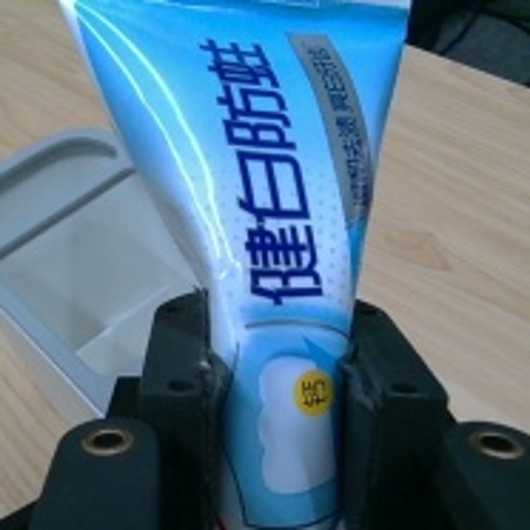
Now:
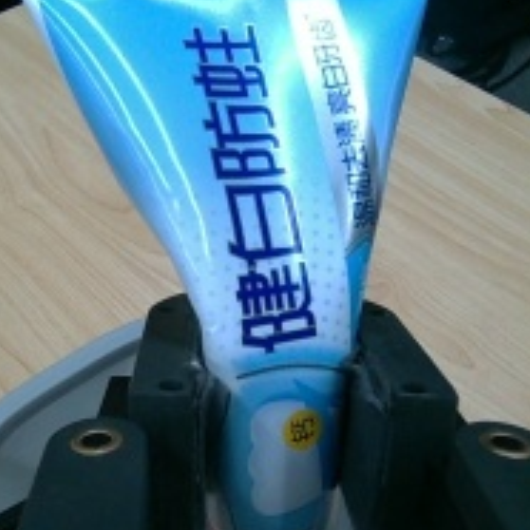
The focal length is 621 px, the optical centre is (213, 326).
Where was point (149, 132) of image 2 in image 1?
moved
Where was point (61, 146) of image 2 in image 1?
[12, 106]
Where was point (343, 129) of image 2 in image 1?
moved
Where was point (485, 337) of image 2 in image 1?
hidden
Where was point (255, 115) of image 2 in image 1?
moved
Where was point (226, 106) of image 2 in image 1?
moved
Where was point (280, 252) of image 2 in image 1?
moved
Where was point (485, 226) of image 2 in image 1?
hidden
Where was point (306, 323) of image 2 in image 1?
moved
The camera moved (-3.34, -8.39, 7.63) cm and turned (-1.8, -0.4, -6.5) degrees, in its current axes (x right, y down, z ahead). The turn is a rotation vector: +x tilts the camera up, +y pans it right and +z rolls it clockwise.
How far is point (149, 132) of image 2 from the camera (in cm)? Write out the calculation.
Same point in image 1: it moved, so can't triangulate
Depth ≈ 8.7 cm
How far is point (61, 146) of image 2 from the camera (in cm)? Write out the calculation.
Same point in image 1: (12, 106)
Lens distortion: small
With the camera's turn undone = (12, 106) rotated by (1.8, 0.4, 6.5) degrees = (42, 63)
Disparity in y = 63 - 146 = -83 px
Pixels from centre = 63 - 326 = -263 px
Depth = (focal length · move down - pixels from centre · move ahead) / disparity = (621 · (-8.39) - (-263) · 7.63) / (-83) = (-5210.19 - (-2006.69)) / (-83) = -3203.5 / (-83) = 38.6 cm
